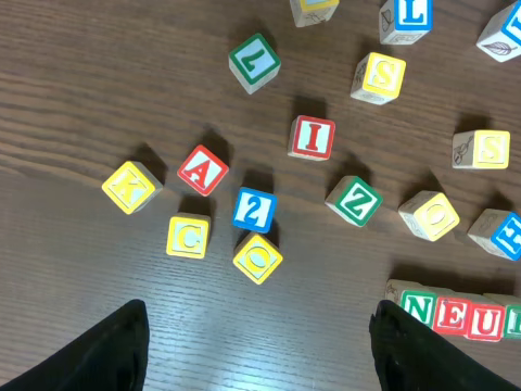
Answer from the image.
### How wide is the yellow block at (258, 259) where the fingers would close on it?
A) 10.5 centimeters
B) 3.1 centimeters
C) 5.7 centimeters
D) 19.3 centimeters
B

### How wide is the blue-framed block at (249, 224), for grasping purposes?
A) 1.8 centimeters
B) 2.9 centimeters
C) 1.1 centimeters
B

### How far does the blue-framed block at (249, 224) lie from the point of view of this shot?
A) 13.7 centimeters
B) 27.3 centimeters
B

